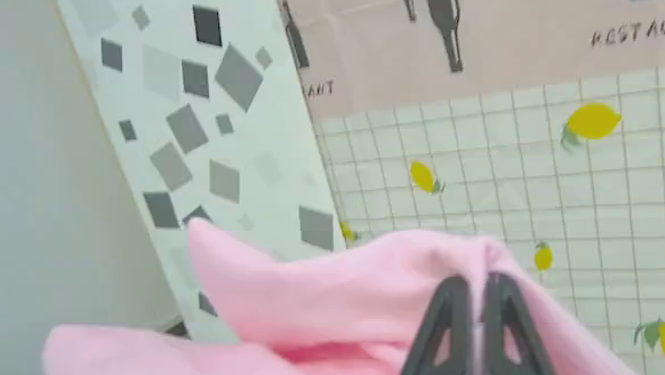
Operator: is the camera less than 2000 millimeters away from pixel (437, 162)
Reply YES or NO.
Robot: YES
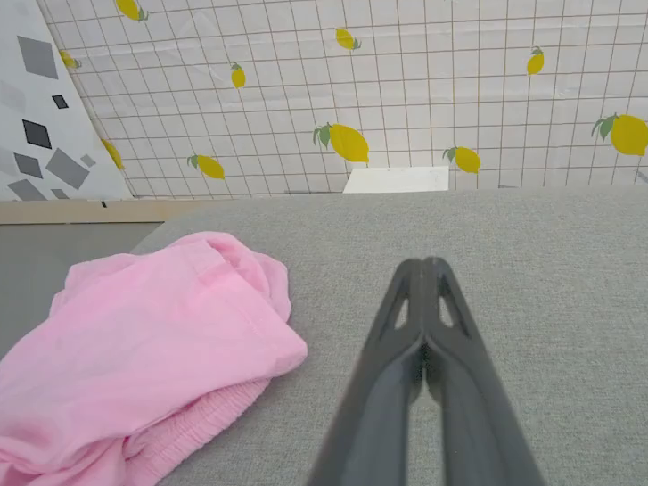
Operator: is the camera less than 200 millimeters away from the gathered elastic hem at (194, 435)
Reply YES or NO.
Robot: NO
